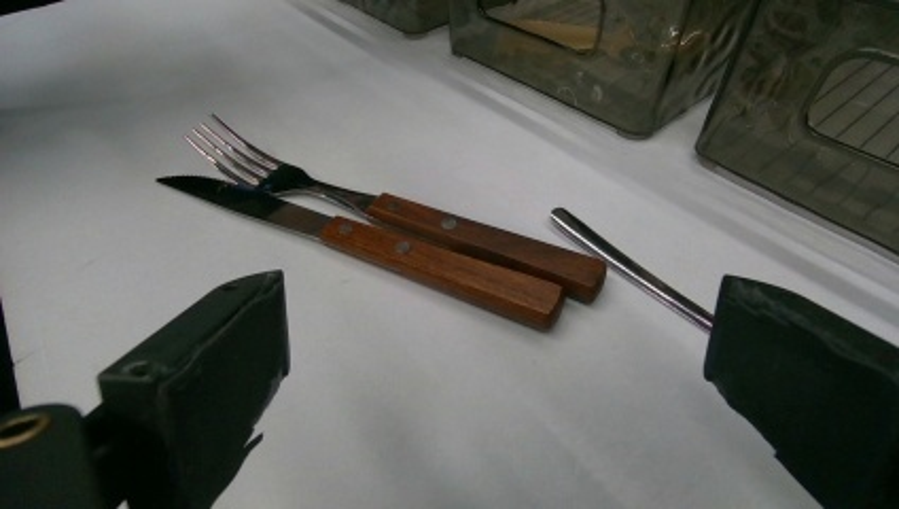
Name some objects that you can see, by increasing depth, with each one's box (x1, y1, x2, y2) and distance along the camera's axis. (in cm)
1. gray transparent plastic bin: [695, 0, 899, 259]; 16.7 cm
2. silver metal utensil: [551, 208, 712, 333]; 18.5 cm
3. gray transparent plastic bin: [450, 0, 751, 138]; 20.6 cm

